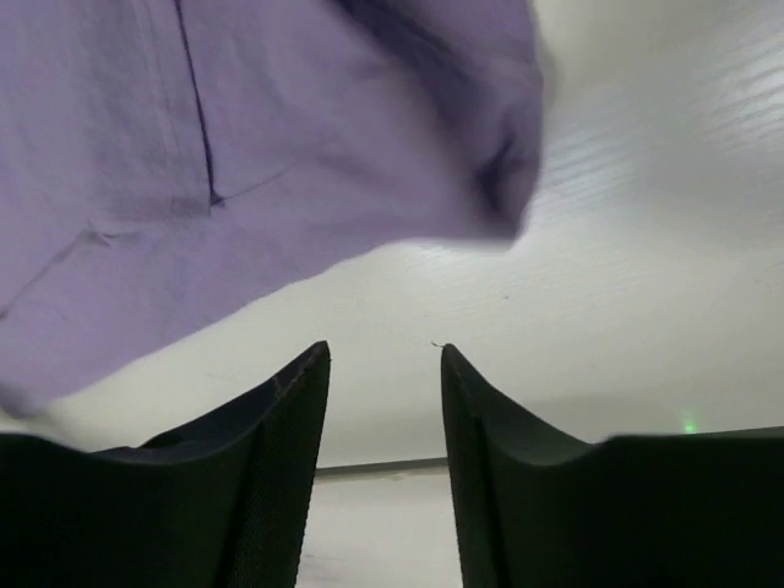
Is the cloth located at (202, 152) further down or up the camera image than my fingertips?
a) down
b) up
b
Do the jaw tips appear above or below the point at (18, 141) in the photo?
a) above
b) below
b
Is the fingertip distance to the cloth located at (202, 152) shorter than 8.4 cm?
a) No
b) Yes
a
